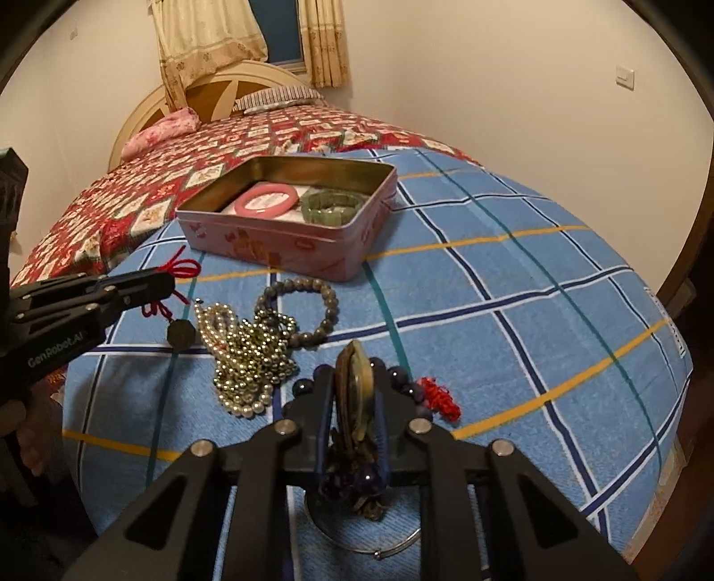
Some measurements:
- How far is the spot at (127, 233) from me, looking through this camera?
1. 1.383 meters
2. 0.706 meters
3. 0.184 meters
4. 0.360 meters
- 4
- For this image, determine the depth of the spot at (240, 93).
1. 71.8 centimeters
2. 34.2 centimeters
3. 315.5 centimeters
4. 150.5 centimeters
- 4
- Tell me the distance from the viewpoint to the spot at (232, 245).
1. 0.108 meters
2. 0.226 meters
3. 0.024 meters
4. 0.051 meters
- 2
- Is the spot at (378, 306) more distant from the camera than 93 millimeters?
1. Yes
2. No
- 1
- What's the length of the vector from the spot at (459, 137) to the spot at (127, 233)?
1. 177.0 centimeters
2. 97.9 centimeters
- 1
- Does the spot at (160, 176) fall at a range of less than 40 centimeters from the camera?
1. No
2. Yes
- 1
